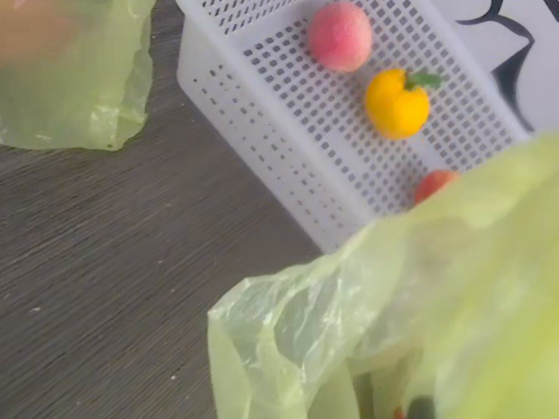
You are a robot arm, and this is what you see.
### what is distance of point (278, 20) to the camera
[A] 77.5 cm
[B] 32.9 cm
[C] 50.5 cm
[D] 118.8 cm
C

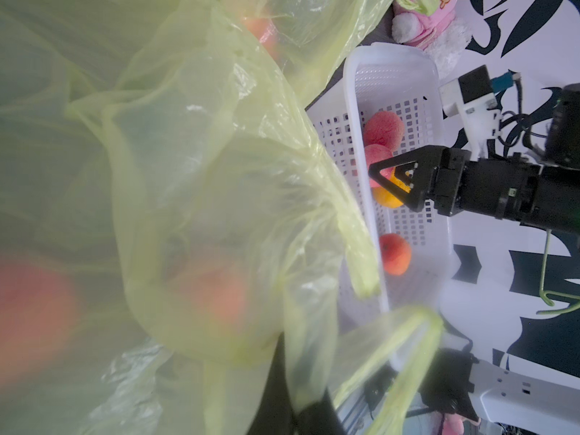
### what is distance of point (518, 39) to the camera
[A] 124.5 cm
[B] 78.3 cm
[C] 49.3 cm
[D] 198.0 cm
C

